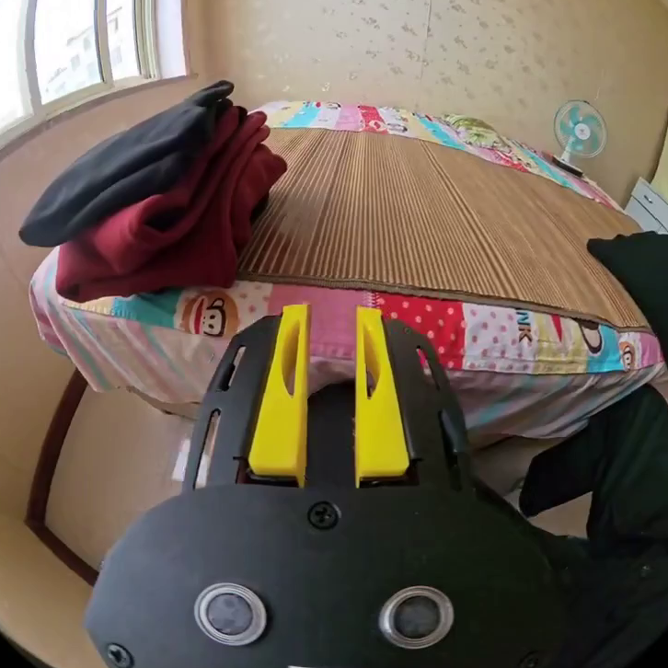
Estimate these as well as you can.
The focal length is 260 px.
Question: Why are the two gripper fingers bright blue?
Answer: The gripper fingers are actually bright yellow, not blue.

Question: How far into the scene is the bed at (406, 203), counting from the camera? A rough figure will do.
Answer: about 63 centimeters

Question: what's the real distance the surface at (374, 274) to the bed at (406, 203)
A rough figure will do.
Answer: about 32 centimeters

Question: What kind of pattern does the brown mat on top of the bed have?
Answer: The brown mat has a pattern of narrow lines or slats running along it.

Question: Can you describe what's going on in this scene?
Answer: A black gripper with yellow fingers points toward a bed in a room with a window on the left. Dark and red folded clothes are stacked on the bed's near left corner, and a small fan stands at the far right. Some dark fabric is also visible along the right edge.

